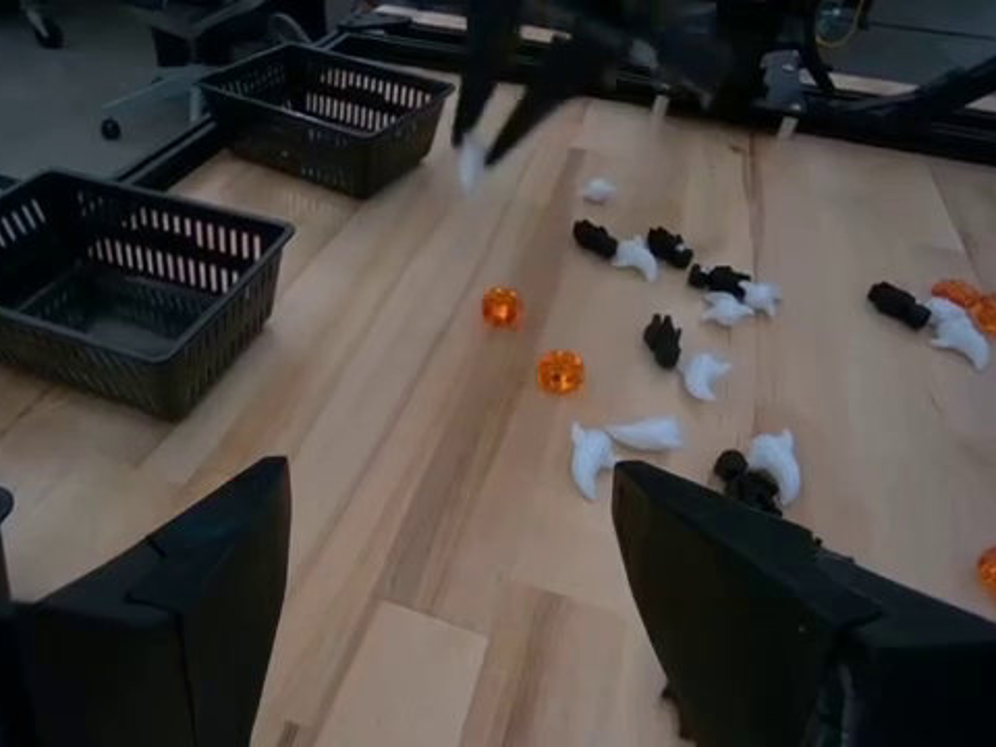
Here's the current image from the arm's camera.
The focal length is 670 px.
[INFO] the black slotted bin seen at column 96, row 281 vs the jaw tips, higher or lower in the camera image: higher
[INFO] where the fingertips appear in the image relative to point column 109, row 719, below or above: above
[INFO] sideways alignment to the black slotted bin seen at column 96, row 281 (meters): 0.195 to the left
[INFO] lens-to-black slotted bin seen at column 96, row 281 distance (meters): 0.379
